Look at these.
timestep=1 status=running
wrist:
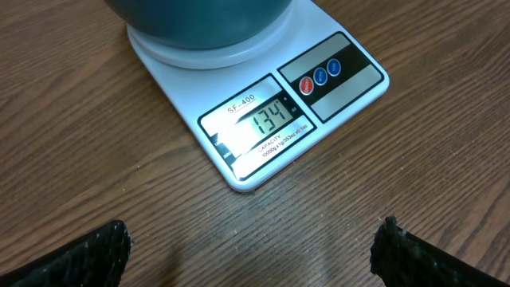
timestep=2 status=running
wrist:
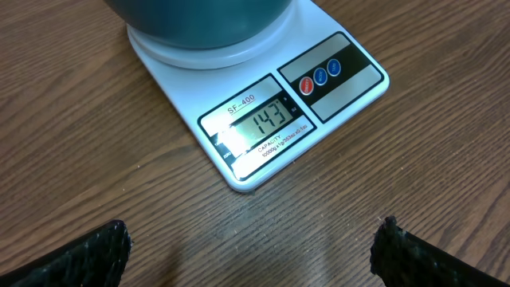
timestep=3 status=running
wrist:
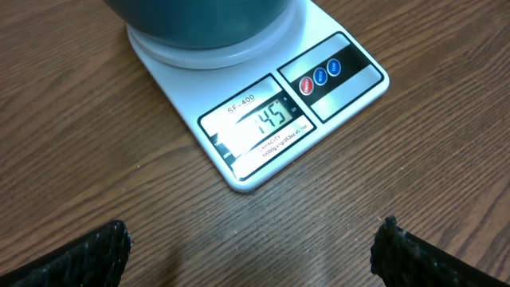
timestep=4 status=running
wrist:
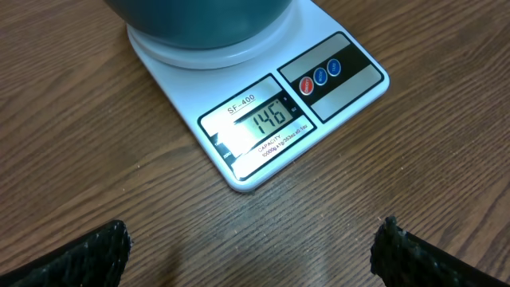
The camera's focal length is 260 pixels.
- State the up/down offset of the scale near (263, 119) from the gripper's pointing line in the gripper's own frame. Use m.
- up by 0.006m
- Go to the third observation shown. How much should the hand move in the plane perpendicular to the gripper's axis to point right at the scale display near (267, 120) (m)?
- right by 0.008m, up by 0.006m
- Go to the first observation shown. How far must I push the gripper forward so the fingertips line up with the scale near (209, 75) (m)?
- around 0.130m
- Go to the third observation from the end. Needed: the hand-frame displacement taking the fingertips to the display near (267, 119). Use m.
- right by 0.008m, up by 0.006m, forward by 0.103m
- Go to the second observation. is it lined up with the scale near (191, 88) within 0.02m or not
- nope
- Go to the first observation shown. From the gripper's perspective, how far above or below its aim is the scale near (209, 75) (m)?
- up by 0.032m
